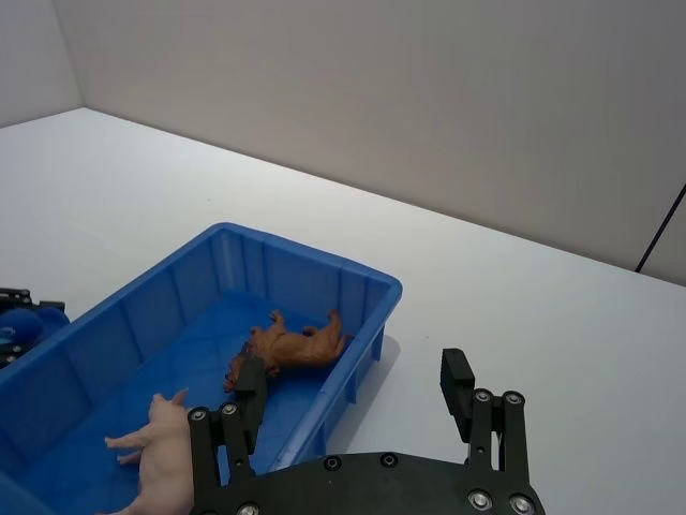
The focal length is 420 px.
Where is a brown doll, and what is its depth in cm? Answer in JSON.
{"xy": [284, 349], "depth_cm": 31.2}
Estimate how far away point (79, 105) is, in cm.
84.2
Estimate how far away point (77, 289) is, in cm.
40.7
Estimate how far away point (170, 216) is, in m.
0.522
